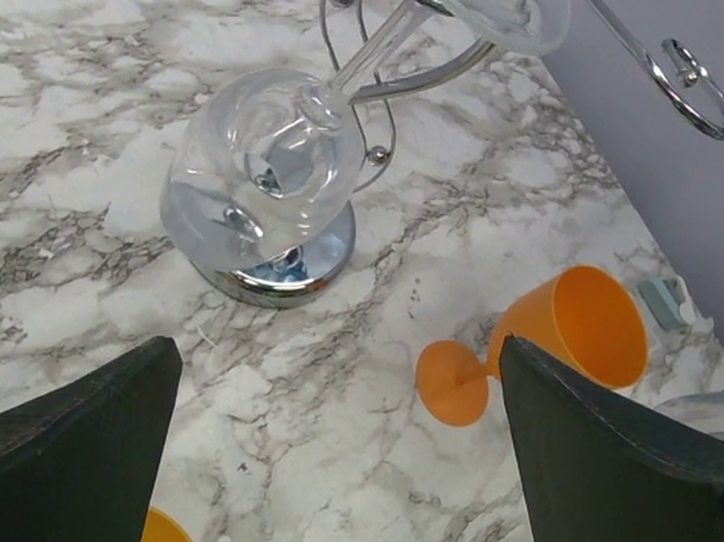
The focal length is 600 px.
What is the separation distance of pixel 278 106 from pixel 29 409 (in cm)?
29.0

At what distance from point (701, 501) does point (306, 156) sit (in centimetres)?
32.3

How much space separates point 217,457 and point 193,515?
3.9 centimetres

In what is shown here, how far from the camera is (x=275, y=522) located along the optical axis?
0.403 meters

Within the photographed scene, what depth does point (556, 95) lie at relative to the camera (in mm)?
766

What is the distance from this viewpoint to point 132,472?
0.119 meters

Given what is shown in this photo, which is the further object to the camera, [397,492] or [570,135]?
[570,135]

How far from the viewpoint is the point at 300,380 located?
0.451 meters

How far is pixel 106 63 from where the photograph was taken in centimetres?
47.8

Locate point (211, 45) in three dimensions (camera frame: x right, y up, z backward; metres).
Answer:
(-0.134, 0.202, -0.535)

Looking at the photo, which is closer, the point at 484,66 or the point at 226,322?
the point at 226,322

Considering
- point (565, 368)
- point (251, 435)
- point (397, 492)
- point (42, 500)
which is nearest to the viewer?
point (42, 500)

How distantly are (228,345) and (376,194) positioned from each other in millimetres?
207

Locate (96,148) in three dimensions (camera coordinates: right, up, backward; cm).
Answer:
(-19.7, 9.1, -44.6)

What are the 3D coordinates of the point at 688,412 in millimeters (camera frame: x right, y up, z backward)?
(237, -103, -428)

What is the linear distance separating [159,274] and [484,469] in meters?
0.304

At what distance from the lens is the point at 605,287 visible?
40.9 centimetres

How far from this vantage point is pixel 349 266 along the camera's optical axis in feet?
1.678

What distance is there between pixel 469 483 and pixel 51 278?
13.76 inches

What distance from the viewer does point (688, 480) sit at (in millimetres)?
64

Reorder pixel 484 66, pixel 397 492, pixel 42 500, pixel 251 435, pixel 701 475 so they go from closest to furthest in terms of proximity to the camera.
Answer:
1. pixel 701 475
2. pixel 42 500
3. pixel 251 435
4. pixel 397 492
5. pixel 484 66

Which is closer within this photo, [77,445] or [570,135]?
[77,445]

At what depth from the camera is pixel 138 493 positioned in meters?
0.122
